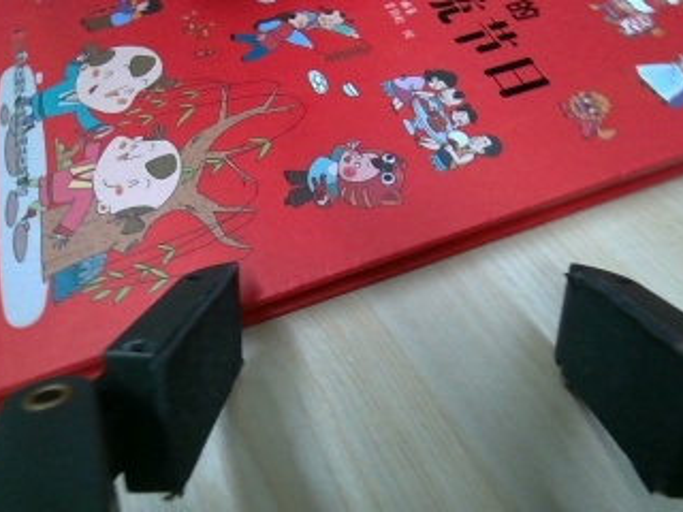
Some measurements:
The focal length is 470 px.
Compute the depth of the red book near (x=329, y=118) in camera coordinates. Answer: 11.4 centimetres.
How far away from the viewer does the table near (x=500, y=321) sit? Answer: 10.7 centimetres.
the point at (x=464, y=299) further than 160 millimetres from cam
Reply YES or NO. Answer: NO.
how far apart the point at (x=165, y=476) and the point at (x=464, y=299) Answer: 7.3 centimetres.
